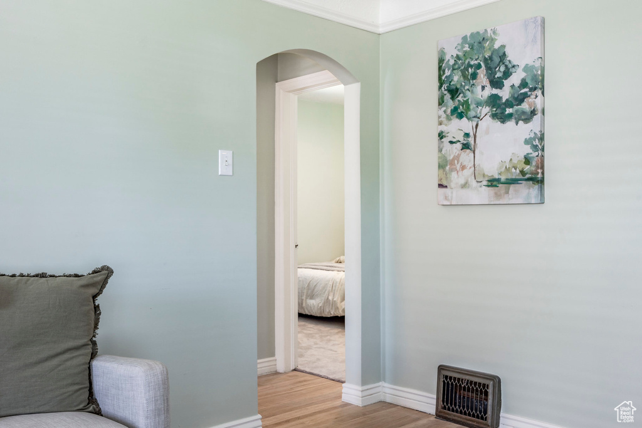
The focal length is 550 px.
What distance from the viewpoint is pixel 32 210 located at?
205 cm

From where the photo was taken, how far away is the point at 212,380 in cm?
257

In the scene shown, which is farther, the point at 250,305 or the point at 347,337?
the point at 347,337

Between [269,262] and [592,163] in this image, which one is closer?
[592,163]

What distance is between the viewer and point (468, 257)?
2955 millimetres

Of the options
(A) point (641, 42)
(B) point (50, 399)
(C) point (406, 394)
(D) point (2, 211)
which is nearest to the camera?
(B) point (50, 399)

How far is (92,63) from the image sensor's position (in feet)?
7.25

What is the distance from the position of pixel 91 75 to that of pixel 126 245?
0.70 metres

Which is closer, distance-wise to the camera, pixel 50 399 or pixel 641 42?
pixel 50 399

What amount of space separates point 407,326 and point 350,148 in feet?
3.63

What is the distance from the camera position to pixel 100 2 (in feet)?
7.32

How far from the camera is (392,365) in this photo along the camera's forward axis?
3.29m

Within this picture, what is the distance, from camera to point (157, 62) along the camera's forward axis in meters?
2.40

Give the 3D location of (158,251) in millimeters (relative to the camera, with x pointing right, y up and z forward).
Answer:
(-707, -164, 2402)

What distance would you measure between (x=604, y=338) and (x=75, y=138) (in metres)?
2.42

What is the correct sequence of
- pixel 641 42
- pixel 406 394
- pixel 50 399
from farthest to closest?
pixel 406 394 > pixel 641 42 > pixel 50 399

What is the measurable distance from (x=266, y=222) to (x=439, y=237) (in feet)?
4.38

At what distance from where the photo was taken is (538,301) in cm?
269

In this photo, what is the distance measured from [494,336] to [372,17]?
1954 mm

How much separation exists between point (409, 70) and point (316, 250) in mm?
4177

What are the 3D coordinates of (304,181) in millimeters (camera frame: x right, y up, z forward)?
(-211, 415, 7004)

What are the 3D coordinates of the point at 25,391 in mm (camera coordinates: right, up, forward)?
(-864, -521, 1610)

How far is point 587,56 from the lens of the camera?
254 cm
